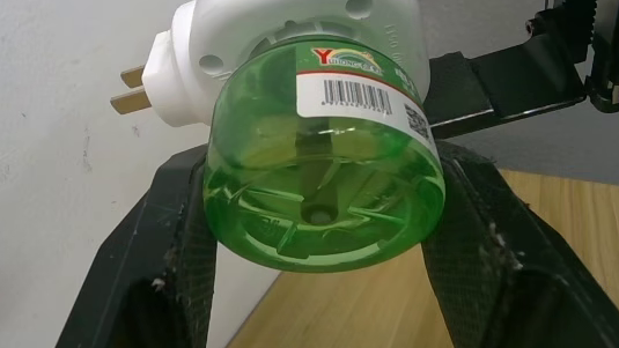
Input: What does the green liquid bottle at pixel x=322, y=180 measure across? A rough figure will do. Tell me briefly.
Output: 0.04 metres, roughly.
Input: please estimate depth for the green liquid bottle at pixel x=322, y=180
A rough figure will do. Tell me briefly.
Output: It's 0.07 metres away.
